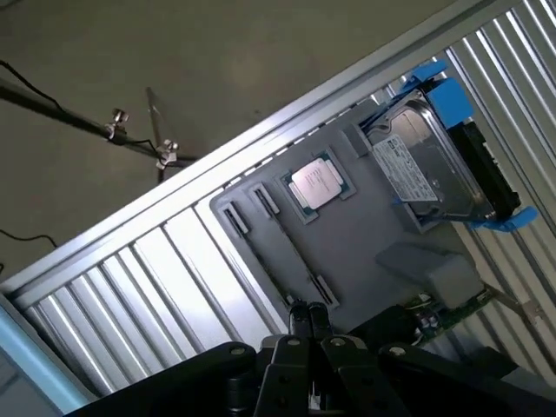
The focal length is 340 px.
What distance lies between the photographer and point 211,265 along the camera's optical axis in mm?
362

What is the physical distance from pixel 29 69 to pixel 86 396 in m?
1.316

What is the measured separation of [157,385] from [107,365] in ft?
1.107

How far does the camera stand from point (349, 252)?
35.7 centimetres

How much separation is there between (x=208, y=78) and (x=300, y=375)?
1.260 meters

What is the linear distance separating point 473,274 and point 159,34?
1314mm

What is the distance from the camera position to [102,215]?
4.000ft

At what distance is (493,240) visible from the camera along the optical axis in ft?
1.212

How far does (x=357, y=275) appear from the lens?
0.357 meters

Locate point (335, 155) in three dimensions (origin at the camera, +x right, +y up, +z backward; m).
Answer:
(0.061, 0.060, -0.356)

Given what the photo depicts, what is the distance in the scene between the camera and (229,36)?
47.81 inches

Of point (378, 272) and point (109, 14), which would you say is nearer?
point (378, 272)

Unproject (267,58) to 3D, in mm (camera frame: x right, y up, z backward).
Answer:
(-37, 549, -1217)

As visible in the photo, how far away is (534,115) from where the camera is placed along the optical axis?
1.219ft

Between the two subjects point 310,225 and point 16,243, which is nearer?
point 310,225

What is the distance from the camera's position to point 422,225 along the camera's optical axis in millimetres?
328

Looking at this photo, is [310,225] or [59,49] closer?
[310,225]

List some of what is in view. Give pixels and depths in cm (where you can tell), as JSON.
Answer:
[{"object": "boxy drive", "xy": [435, 166], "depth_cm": 23.9}, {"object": "square silver processor", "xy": [314, 183], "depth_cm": 34.4}, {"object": "grey holder", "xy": [365, 226], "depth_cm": 35.8}, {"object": "ram", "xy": [447, 312]}]
